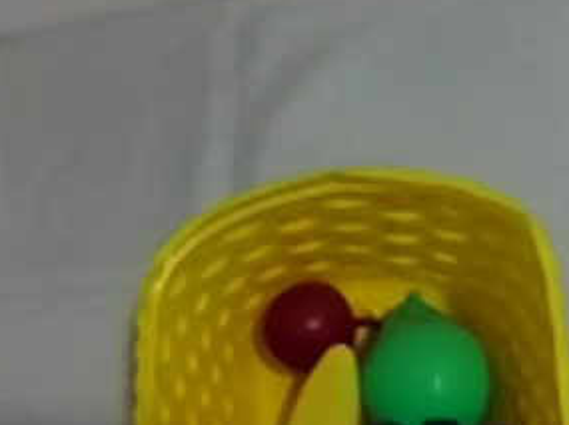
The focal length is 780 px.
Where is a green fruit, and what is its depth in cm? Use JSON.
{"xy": [424, 378], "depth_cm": 36.3}
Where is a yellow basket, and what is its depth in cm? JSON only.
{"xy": [390, 232], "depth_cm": 40.0}
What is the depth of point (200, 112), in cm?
51.2
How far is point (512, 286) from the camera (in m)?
0.365
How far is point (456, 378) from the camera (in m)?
0.366
